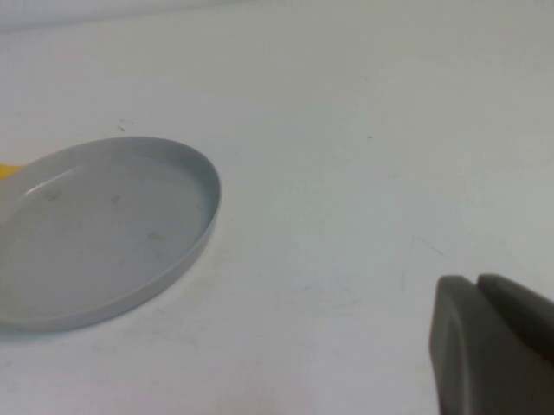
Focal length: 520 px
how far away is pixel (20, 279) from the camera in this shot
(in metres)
About 0.339 meters.

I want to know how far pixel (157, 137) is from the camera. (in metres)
About 0.454 meters.

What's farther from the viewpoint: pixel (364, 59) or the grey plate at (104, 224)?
Pixel (364, 59).

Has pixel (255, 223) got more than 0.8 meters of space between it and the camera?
No.

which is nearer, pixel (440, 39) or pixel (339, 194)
Pixel (339, 194).

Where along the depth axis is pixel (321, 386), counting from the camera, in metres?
About 0.263 meters.

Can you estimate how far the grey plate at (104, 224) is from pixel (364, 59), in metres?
About 0.307 meters.

